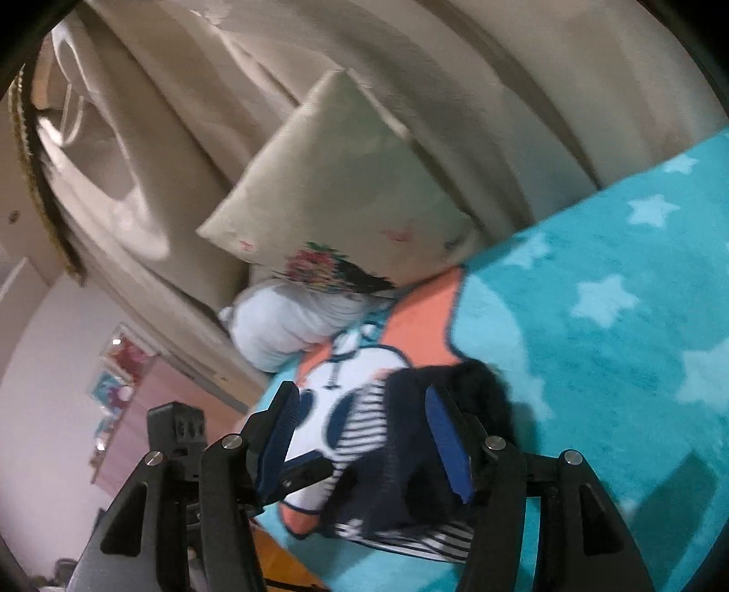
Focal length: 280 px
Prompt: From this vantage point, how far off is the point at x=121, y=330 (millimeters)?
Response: 1658

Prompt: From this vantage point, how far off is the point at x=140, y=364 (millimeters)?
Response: 1623

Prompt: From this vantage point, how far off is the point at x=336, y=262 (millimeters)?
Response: 361

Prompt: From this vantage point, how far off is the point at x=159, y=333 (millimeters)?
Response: 1568

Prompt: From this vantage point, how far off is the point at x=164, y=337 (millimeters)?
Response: 1590

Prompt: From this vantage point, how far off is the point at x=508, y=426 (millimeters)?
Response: 169

